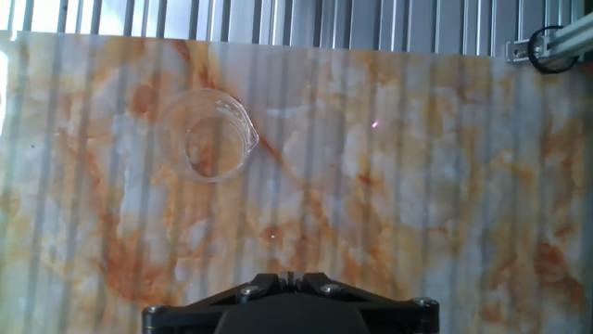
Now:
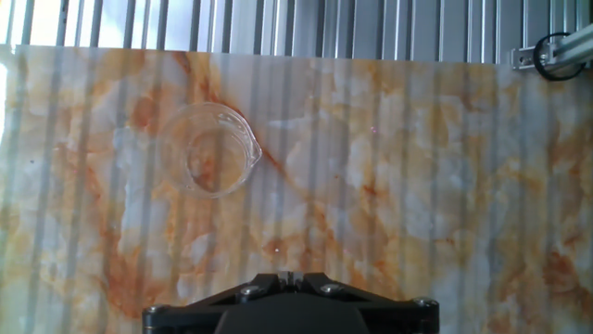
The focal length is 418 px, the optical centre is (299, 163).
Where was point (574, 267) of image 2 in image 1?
[564, 258]
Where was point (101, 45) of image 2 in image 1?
[101, 33]
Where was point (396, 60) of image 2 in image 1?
[392, 51]
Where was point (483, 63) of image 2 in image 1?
[478, 55]
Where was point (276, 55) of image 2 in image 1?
[274, 44]
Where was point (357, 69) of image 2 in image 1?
[354, 59]
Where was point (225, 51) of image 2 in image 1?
[224, 40]
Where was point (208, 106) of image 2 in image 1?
[206, 92]
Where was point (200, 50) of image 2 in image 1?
[199, 39]
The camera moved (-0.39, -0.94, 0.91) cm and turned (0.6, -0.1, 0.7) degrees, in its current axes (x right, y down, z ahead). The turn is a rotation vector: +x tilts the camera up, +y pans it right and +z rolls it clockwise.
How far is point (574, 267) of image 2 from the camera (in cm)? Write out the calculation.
In image 1: (564, 258)
Lens distortion: small
Without the rotation = (564, 258) rotated by (-0.6, 0.1, -0.7) degrees = (567, 259)
Parallax in y = 259 - 267 = -8 px, too small to triangulate
Depth by eye ≈ 55.5 cm
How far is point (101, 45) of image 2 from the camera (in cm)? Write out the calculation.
In image 1: (101, 33)
Lens distortion: small
Without the rotation = (101, 33) rotated by (-0.6, 0.1, -0.7) degrees = (101, 40)
Parallax in y = 40 - 45 = -5 px, too small to triangulate
Depth by eye ≈ 51.7 cm
